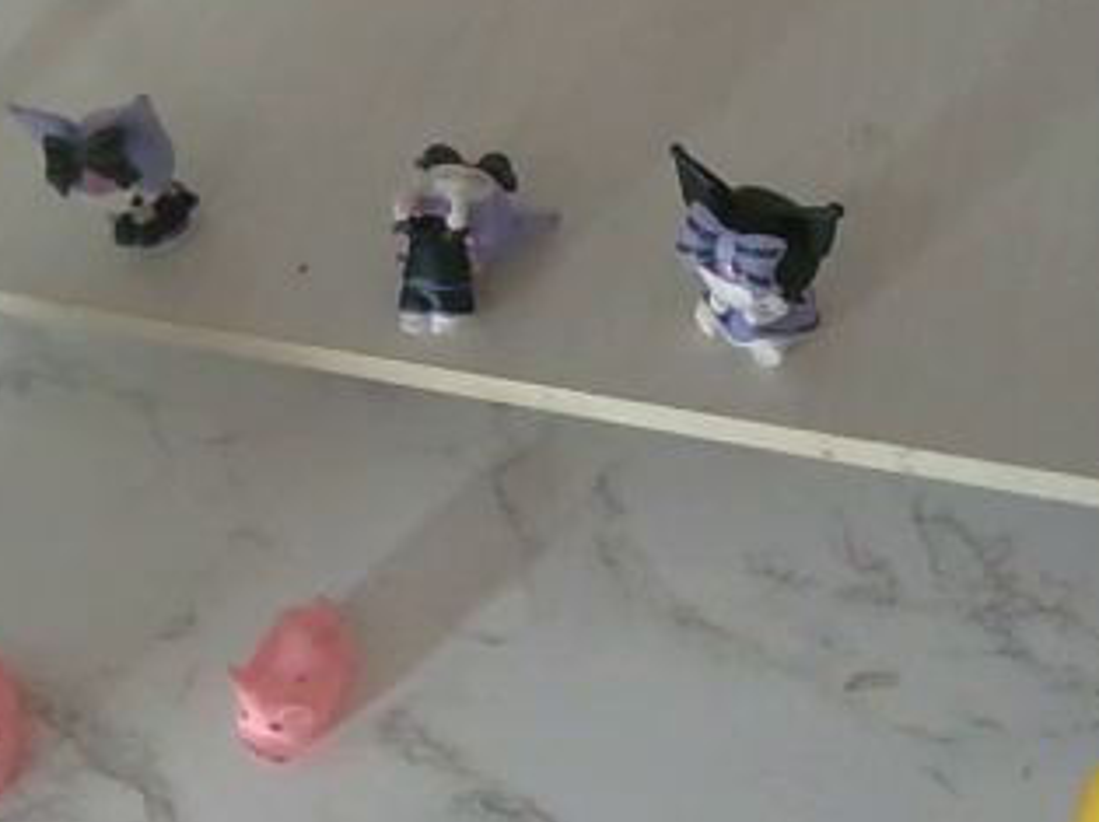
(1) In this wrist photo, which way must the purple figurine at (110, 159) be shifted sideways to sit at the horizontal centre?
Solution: right
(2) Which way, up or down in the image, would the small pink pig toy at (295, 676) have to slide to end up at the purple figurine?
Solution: up
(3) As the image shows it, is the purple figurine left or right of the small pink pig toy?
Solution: left
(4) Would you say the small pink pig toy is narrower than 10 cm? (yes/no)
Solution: yes
